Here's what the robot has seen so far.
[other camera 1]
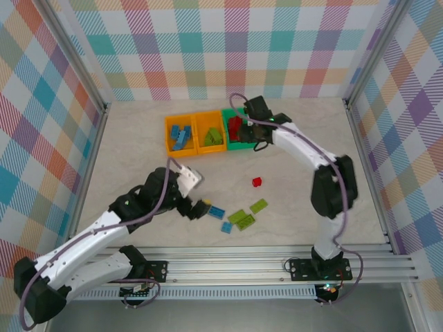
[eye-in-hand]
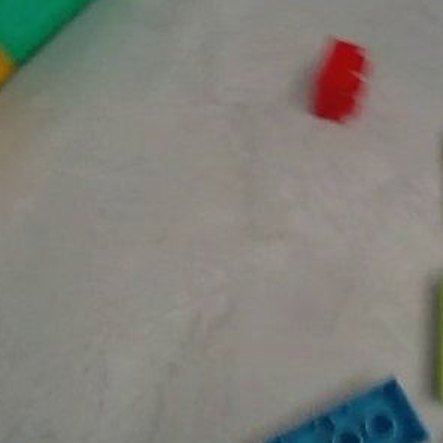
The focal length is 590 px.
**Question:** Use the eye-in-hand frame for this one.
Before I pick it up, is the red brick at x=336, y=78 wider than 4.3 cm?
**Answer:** no

